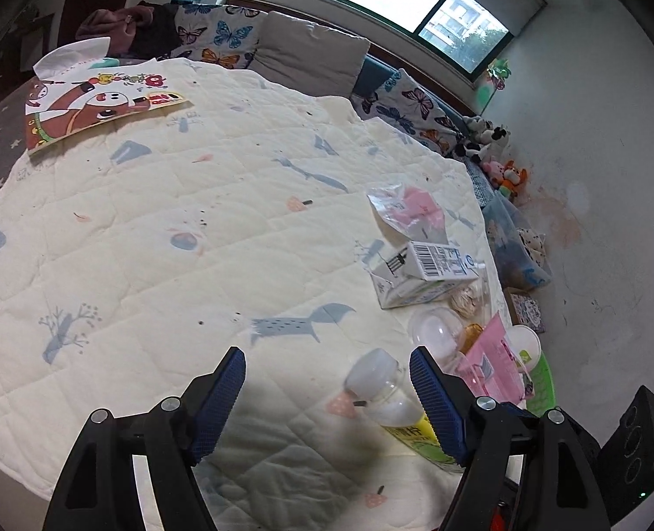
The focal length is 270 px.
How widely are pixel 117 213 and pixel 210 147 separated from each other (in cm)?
14.4

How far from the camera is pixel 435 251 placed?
0.796 ft

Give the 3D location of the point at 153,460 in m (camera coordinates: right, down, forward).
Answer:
(-0.044, 0.049, 0.044)

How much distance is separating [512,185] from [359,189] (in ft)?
4.566

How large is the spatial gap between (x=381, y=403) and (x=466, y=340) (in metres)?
0.165

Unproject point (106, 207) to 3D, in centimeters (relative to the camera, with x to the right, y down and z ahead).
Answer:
(-20.4, -5.7, 18.4)

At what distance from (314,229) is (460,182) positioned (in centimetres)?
47.0

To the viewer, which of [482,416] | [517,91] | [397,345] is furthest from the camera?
[517,91]

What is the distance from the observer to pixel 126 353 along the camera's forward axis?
0.140m

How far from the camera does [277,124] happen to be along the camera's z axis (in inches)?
14.40

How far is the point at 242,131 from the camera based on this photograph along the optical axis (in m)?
0.324

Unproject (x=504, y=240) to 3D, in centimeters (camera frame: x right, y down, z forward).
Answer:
(76.1, -11.7, 97.2)

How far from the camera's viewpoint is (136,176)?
21.6 cm

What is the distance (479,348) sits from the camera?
235mm

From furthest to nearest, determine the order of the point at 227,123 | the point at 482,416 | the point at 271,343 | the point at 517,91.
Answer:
the point at 517,91
the point at 227,123
the point at 271,343
the point at 482,416

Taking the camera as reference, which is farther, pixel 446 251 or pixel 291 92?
pixel 291 92

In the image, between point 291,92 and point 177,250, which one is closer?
point 177,250

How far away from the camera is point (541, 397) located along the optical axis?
1.462 feet

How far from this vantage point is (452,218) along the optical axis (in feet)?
1.526

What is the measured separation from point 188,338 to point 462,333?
295 millimetres

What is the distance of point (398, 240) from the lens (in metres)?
0.336

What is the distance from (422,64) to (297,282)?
235.0cm

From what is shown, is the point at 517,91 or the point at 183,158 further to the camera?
the point at 517,91
